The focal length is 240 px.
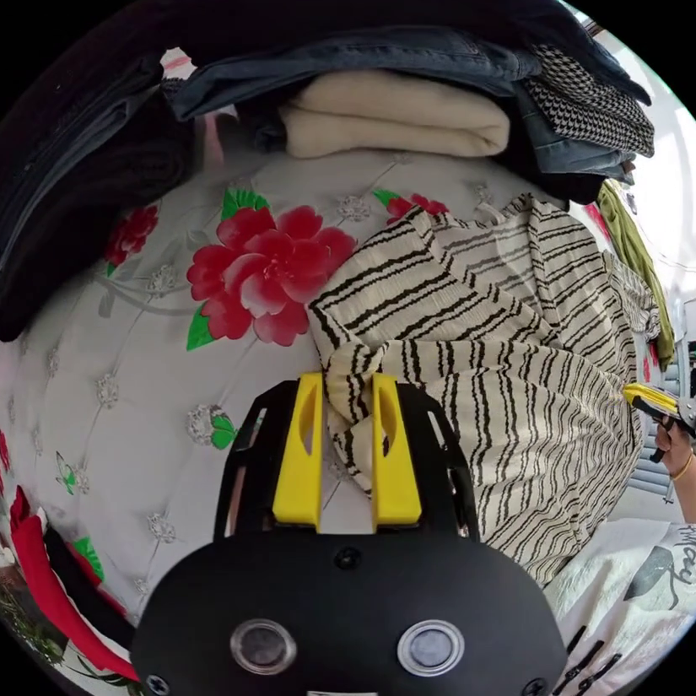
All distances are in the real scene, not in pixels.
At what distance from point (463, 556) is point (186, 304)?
24.6 cm

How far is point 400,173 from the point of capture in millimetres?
244

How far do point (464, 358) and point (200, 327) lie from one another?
0.764 feet

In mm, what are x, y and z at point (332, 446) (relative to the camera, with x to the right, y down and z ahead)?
(-12, 78, 179)

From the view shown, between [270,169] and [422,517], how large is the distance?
1.054ft

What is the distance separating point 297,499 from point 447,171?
37.6 centimetres

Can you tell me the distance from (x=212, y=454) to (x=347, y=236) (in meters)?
0.229

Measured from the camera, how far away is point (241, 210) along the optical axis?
20.9 cm

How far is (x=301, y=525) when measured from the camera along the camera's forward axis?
56mm

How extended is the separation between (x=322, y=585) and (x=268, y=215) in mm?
264

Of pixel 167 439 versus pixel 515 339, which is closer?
pixel 167 439

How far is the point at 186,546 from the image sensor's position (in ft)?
0.473

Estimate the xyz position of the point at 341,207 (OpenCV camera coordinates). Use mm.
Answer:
(-7, -144, 223)

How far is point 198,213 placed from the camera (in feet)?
0.667

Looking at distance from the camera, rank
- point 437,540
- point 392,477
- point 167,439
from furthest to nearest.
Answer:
1. point 167,439
2. point 392,477
3. point 437,540

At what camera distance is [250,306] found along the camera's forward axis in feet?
0.637

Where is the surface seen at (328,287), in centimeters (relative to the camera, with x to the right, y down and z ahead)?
(-1.6, -5.1, 19.6)

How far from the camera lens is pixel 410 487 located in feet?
0.210

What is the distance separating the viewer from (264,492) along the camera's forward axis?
0.061 meters

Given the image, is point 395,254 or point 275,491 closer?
point 275,491

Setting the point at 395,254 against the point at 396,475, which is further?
the point at 395,254

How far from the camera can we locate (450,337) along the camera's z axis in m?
0.209

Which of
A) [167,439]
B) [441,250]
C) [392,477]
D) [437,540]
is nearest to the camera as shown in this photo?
[437,540]
